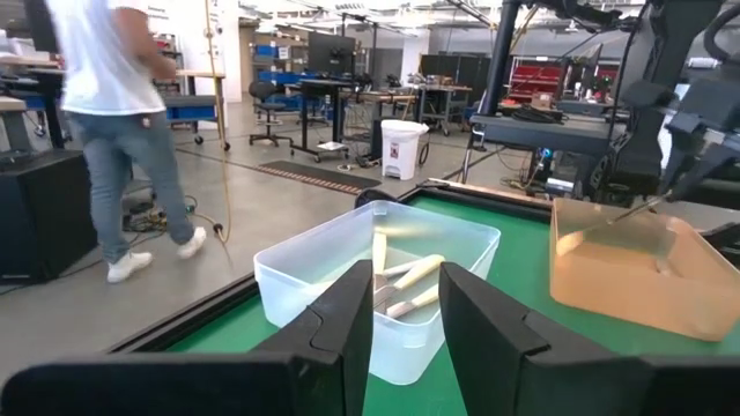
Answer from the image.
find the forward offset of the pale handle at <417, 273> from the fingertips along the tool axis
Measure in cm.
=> 31.9
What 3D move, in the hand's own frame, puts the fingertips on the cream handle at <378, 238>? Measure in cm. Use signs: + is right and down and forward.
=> -0.4, 16.8, 40.4
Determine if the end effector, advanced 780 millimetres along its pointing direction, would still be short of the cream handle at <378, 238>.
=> No.
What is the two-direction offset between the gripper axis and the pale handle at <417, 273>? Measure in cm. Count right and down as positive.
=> 4.5, 17.7
